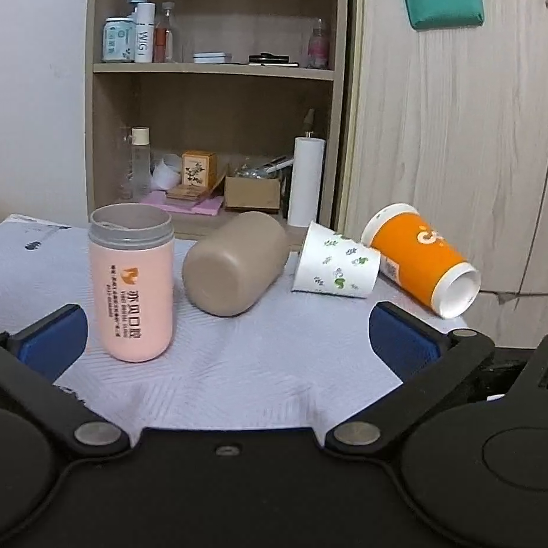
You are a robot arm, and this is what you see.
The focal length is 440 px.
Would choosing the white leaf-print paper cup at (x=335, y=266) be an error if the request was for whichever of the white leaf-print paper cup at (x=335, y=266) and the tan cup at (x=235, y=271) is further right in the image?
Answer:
No
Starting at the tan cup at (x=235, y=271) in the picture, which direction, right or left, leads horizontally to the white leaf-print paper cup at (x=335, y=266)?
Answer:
Right
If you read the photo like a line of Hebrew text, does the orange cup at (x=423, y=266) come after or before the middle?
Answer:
Before
